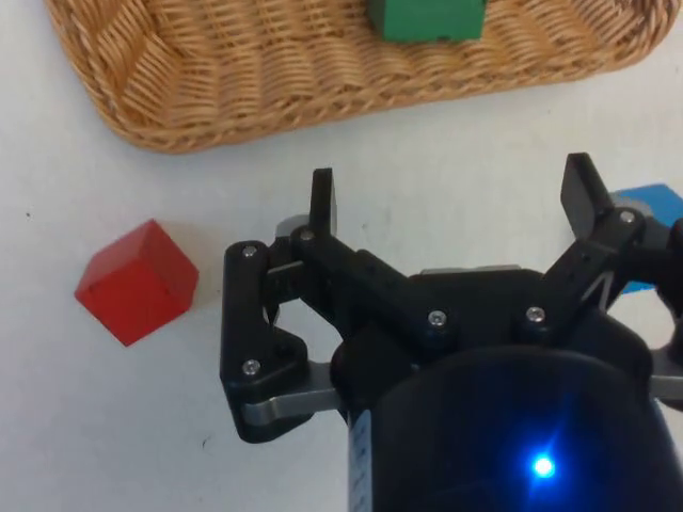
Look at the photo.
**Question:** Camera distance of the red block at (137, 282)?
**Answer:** 15.2 in

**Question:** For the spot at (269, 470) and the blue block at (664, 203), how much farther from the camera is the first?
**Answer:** 5.1 in

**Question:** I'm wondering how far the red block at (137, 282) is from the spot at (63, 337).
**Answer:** 4.5 in

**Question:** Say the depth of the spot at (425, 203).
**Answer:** 16.9 in

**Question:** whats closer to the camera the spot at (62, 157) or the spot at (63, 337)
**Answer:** the spot at (62, 157)

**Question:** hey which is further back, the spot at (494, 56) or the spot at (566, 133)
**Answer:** the spot at (566, 133)

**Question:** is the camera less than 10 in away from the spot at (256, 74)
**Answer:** no

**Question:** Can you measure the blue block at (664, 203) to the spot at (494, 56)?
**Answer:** 6.4 in

